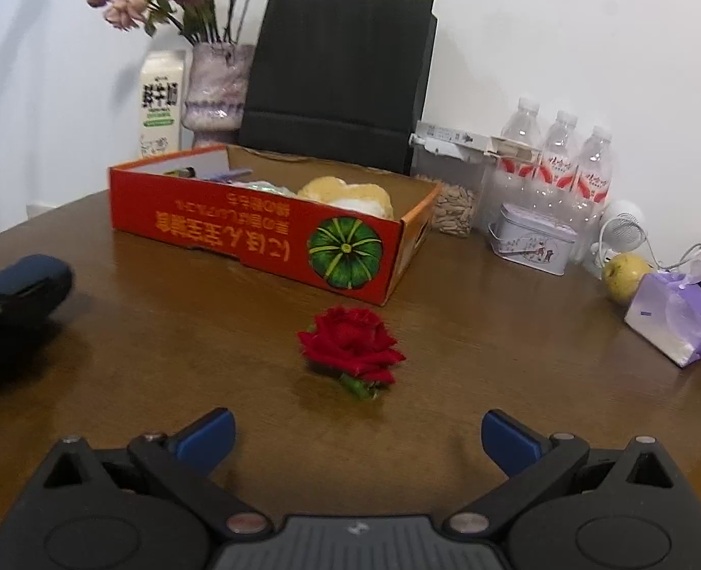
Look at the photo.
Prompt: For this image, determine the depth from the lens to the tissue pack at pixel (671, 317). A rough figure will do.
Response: 30 centimeters

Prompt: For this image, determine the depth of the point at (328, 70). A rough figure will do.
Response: 47 centimeters

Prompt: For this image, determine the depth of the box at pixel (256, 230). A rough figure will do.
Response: 31 centimeters

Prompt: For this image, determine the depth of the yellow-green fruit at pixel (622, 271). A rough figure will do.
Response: 39 centimeters

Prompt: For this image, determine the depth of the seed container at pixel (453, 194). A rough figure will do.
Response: 49 centimeters

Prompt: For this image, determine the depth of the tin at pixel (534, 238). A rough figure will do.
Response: 45 centimeters

